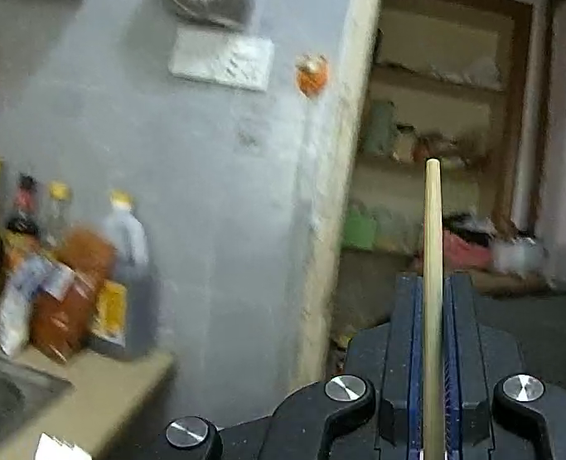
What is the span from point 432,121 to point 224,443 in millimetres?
2245

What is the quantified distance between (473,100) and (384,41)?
1.620ft

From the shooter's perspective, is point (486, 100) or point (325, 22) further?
point (486, 100)

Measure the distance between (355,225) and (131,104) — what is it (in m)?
1.322

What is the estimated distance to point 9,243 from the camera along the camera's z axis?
798 millimetres

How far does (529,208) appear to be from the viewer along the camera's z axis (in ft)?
6.286

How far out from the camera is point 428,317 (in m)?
0.112

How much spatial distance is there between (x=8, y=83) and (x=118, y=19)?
0.259m

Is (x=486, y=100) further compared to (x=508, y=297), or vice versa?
(x=486, y=100)

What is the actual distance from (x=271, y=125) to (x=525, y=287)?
33.36 inches

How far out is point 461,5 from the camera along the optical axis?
202.6 cm

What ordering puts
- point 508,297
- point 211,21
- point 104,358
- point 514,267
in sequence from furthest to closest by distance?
point 514,267 → point 508,297 → point 211,21 → point 104,358

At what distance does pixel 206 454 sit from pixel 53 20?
3.223 feet

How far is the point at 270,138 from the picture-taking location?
83.9 centimetres

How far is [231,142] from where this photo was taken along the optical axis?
2.763 ft

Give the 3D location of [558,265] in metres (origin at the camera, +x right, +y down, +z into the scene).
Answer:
(0.973, 0.151, 1.637)

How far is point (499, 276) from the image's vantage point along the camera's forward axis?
1.353m

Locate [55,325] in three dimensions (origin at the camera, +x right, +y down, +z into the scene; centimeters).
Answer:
(-35.1, 14.9, 71.1)

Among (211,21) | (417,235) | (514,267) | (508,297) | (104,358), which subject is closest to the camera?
(104,358)

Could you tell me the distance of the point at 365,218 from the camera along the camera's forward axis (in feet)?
6.637

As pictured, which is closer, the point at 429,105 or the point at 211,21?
the point at 211,21

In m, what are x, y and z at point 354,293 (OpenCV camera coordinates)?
(0.301, 0.277, 2.184)

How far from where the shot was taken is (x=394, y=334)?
10.0 centimetres
